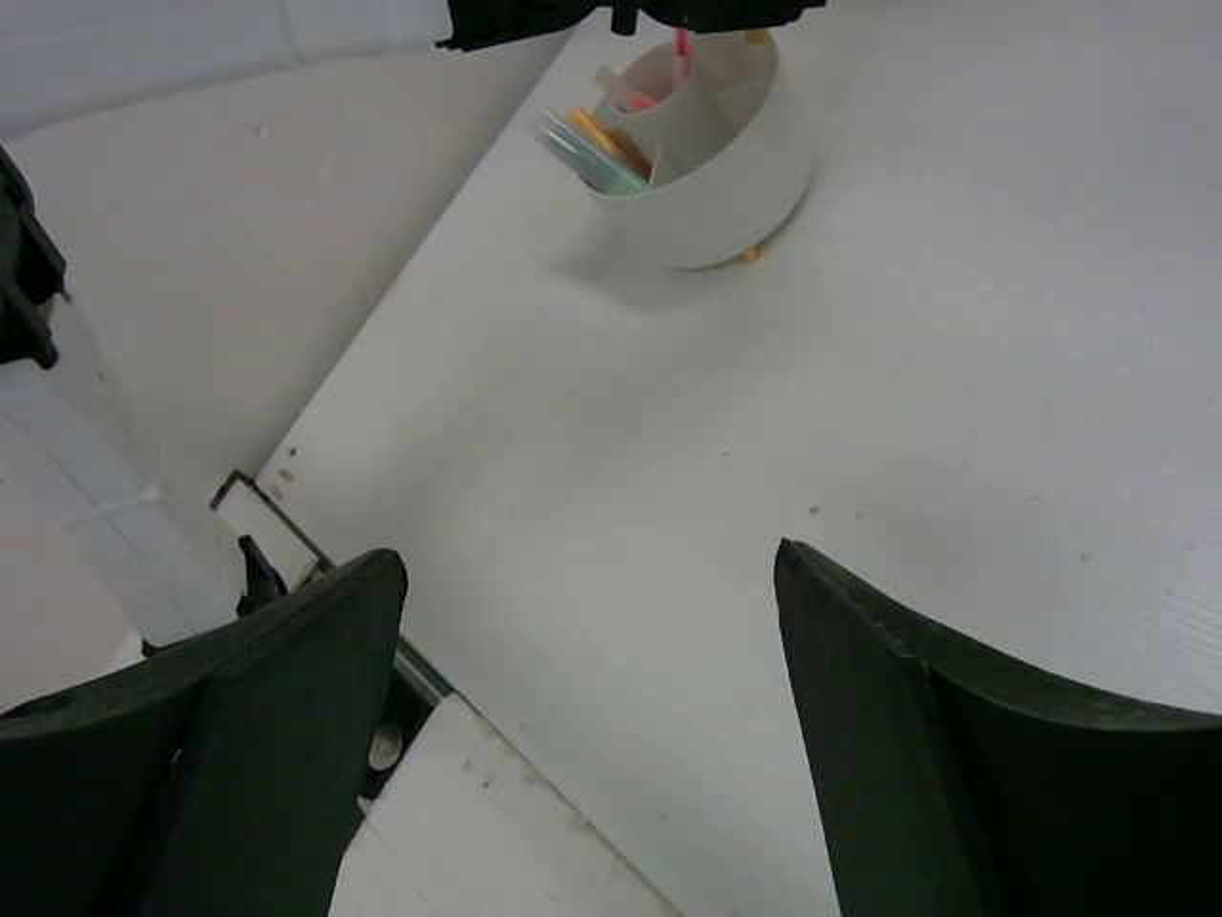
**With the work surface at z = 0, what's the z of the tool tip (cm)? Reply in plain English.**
I'd estimate 25.6 centimeters.

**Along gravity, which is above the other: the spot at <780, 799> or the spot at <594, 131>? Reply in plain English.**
It's the spot at <594, 131>.

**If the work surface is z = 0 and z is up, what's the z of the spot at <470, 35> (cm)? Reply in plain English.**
Its height is 26.7 centimeters.

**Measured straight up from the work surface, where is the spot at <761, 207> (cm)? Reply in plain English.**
It's 4.2 centimeters up.

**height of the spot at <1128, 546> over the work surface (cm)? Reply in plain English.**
Its height is 0.0 centimeters.

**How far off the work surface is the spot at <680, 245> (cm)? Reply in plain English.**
Its height is 4.6 centimeters.

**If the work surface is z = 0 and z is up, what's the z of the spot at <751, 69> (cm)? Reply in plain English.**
It's 9.3 centimeters up.

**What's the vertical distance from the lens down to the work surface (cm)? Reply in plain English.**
It's 37.3 centimeters up.

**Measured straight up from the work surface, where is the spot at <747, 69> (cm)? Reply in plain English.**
Its height is 9.4 centimeters.

